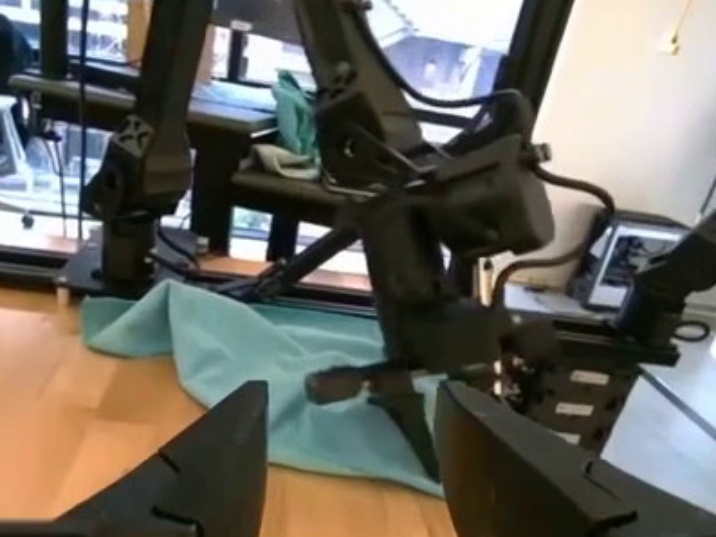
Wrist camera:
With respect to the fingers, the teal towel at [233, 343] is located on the left.
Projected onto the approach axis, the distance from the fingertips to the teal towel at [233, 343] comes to 37.9cm.
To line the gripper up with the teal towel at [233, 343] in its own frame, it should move 6.8cm to the left and 14.5cm down.
